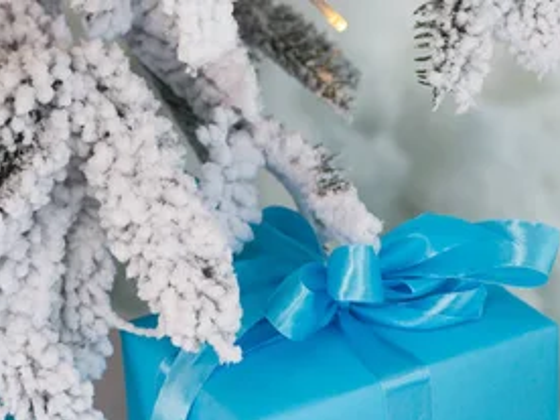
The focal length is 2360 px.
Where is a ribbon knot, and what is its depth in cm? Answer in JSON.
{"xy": [390, 270], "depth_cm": 111.9}
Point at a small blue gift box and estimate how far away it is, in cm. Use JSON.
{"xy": [356, 408], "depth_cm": 106.5}
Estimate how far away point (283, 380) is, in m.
1.067
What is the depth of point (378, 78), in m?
1.322
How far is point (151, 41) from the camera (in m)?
1.079
